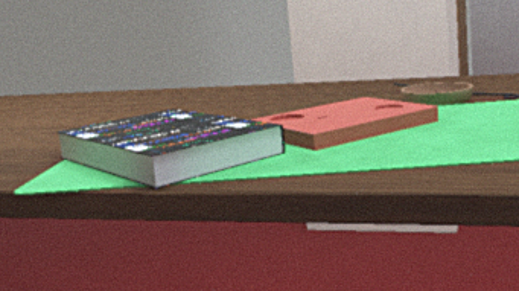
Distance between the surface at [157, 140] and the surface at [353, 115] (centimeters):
23.3
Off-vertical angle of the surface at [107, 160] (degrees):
0
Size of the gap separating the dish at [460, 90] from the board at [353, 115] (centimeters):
5.3
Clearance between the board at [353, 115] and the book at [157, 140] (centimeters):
2.4
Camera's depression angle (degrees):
12
